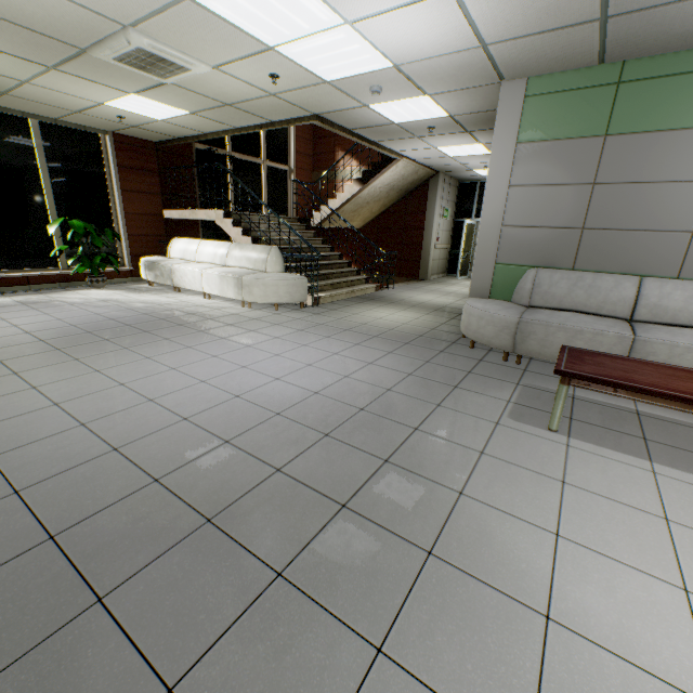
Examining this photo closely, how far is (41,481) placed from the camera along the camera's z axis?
2.00m

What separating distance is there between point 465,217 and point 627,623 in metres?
12.8

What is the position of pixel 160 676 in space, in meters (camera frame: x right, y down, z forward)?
(-0.62, 1.11, 1.16)

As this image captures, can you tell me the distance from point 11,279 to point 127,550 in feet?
26.3

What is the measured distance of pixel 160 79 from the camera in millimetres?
4586

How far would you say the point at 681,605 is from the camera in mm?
1474

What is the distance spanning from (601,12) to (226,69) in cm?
397

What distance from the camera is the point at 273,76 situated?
4.43m

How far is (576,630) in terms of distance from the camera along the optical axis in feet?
4.46

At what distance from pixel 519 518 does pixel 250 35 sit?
485cm

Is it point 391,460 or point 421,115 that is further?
point 421,115

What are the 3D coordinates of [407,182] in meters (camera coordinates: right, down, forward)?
(1.82, -4.87, 10.30)

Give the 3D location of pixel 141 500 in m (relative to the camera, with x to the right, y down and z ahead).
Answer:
(-1.12, 0.84, 1.89)

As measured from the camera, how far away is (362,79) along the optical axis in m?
4.43

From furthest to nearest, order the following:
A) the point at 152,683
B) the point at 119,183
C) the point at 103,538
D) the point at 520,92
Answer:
the point at 119,183 → the point at 520,92 → the point at 103,538 → the point at 152,683

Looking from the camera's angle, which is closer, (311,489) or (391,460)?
(311,489)

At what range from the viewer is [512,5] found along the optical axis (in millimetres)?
2895

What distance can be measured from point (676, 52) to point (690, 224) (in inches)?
67.1

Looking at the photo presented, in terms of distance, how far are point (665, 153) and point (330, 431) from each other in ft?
14.9

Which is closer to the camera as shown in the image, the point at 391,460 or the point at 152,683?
the point at 152,683

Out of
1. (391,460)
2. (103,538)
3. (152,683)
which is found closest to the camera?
(152,683)

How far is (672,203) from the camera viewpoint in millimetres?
3744

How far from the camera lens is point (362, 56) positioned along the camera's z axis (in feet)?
12.6
